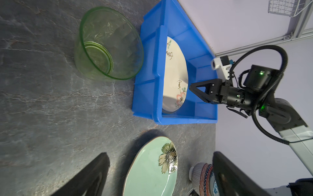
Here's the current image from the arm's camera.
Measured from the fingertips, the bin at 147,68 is 6.9 in away.
